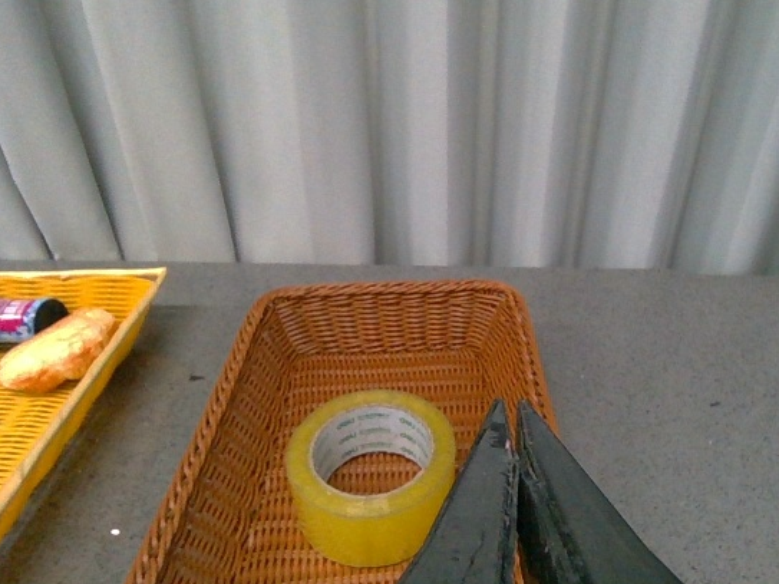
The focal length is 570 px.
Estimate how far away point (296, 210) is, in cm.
65.4
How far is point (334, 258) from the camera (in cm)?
69.5
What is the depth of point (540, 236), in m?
0.67
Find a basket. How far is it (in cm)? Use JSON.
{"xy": [225, 554], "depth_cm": 34.8}
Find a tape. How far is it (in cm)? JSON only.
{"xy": [382, 528], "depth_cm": 33.0}
